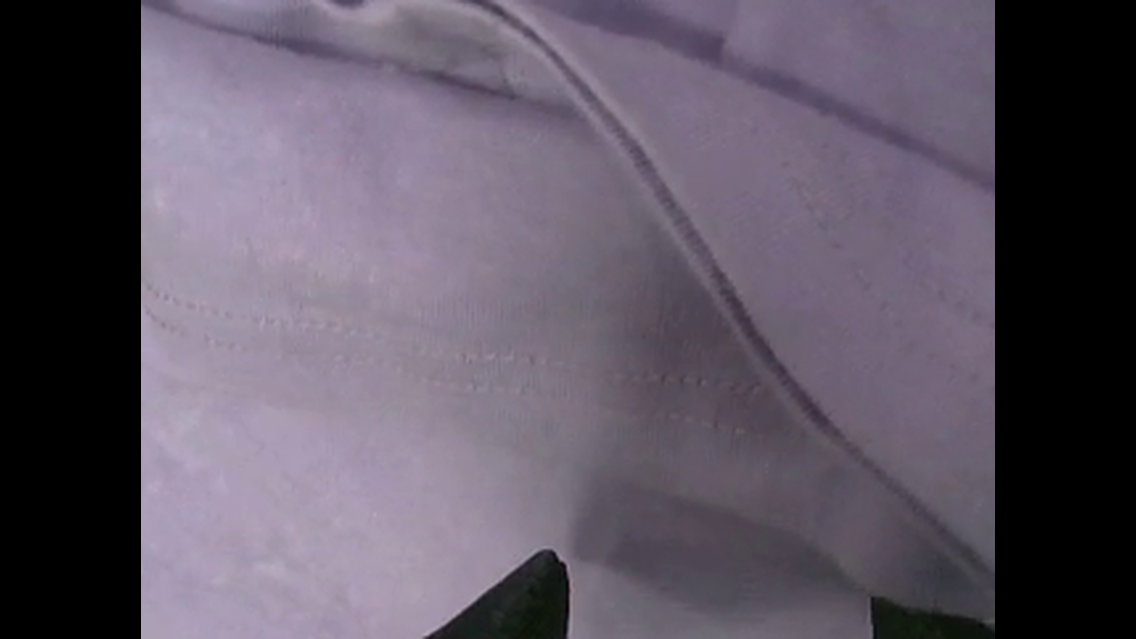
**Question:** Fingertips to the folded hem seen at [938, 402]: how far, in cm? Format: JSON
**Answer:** {"answer_cm": 5.4}

